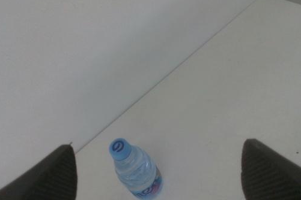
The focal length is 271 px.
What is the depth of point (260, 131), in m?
0.542
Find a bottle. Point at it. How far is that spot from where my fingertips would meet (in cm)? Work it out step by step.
Where the fingertips would meet: pixel (161, 158), depth ~ 11.9 cm
Bottle: pixel (134, 171), depth ~ 43.6 cm
Ahead = object depth - fingertip depth = 43.6 - 11.9 = 31.7 cm
Right of the fingertips ~ -3.4 cm
Down from the fingertips ~ 9.6 cm
Total distance = sqrt(ahead**2 + right**2 + down**2) = sqrt(31.7**2 + (-3.4)**2 + 9.6**2) = 33.3 cm
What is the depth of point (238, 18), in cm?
76.1
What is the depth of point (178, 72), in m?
0.710
